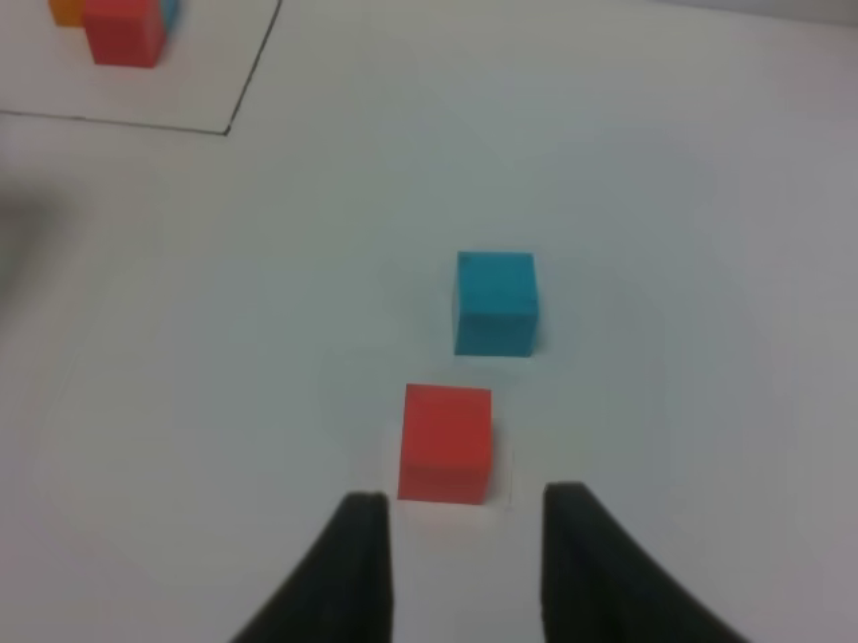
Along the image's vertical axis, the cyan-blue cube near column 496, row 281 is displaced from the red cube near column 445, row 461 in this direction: up.
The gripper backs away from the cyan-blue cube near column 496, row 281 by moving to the left.
